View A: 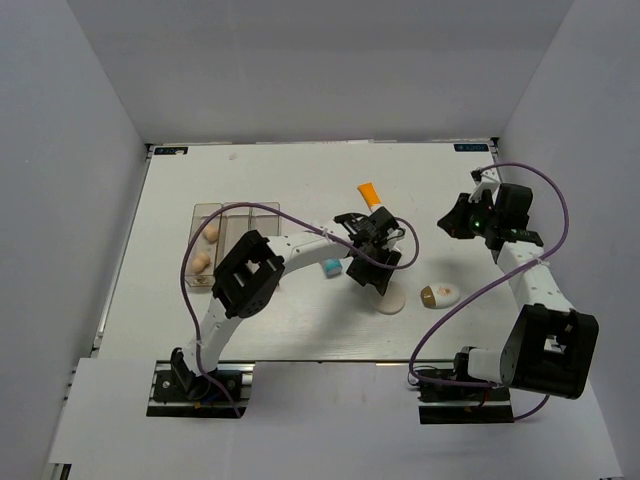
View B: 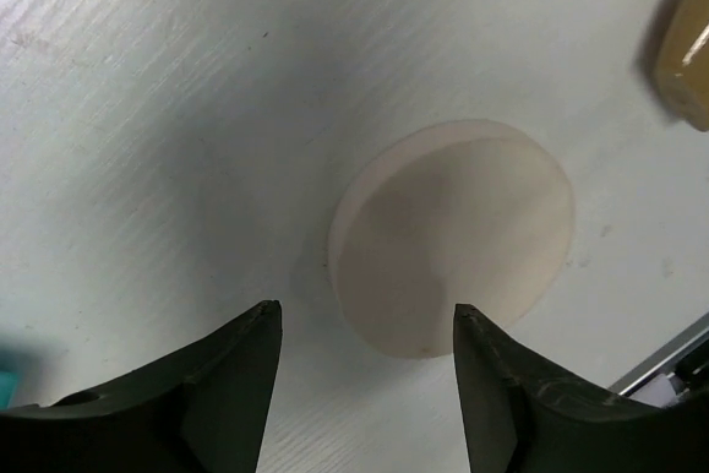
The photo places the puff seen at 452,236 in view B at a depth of 17.0 cm.
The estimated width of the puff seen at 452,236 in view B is 9.2 cm.
